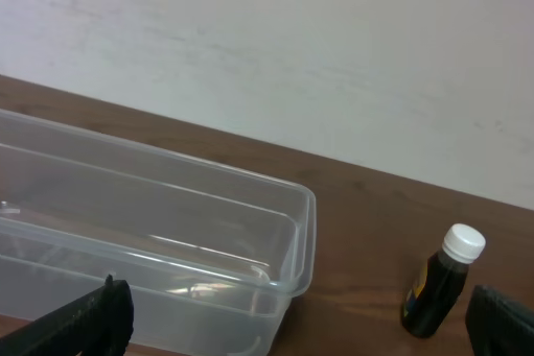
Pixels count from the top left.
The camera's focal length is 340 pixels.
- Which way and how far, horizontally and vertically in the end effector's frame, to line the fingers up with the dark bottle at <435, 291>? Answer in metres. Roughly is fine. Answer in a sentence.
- The sideways and vertical offset from the gripper's axis to the dark bottle at <435, 291> is 0.12 metres to the right and 0.14 metres down.
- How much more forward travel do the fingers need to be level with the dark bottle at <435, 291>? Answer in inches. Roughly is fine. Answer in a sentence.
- The remaining forward travel before the fingers are even with the dark bottle at <435, 291> is 6 inches.
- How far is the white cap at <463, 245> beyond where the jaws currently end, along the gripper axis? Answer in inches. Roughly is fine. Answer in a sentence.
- To be level with the white cap at <463, 245>, the gripper must still advance 6 inches.
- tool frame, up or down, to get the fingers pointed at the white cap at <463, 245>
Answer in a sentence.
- In gripper coordinates, the vertical direction toward the white cap at <463, 245> is down.
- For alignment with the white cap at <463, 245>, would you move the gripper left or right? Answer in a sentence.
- The white cap at <463, 245> is positioned to the gripper's right.
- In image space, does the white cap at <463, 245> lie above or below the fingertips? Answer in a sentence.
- The white cap at <463, 245> appears above the fingertips in the shot.
